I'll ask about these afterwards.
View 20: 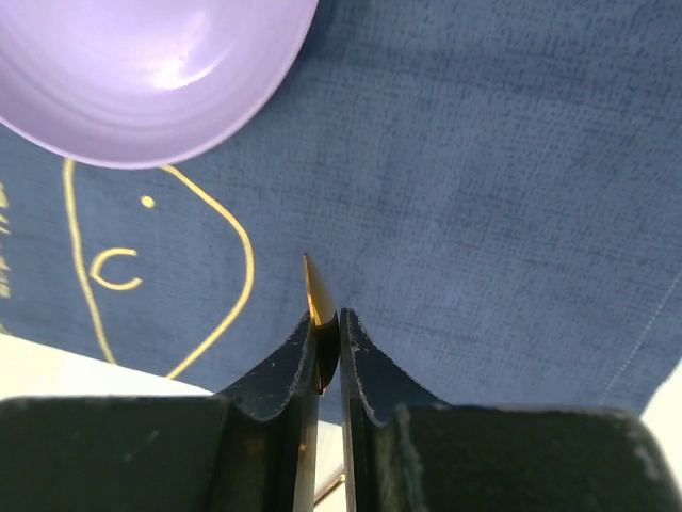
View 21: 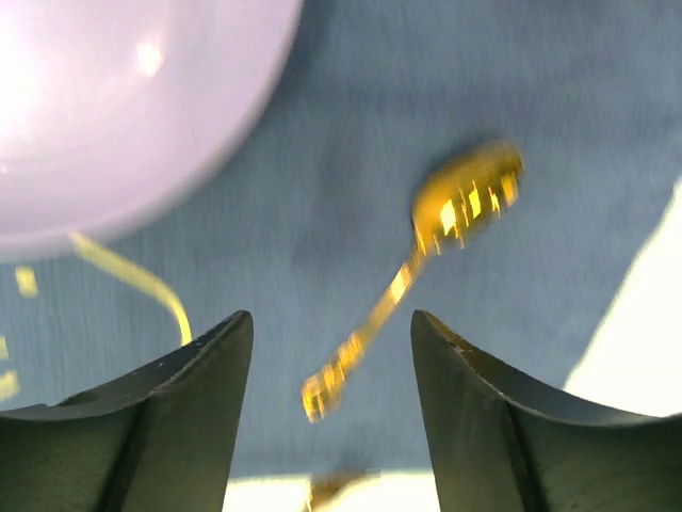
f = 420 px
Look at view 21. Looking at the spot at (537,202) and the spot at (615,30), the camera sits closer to the spot at (615,30).
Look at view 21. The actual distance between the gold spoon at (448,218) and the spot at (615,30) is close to 4.0 inches.
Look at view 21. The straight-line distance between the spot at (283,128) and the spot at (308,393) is 5.6 inches.
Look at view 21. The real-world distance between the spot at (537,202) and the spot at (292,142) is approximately 4.7 inches.
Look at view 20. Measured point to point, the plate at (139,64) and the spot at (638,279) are 10.0 inches apart.
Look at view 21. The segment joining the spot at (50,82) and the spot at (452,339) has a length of 6.0 inches.
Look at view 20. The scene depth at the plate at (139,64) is 7.6 inches.
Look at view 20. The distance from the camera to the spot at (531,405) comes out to 9.3 inches.
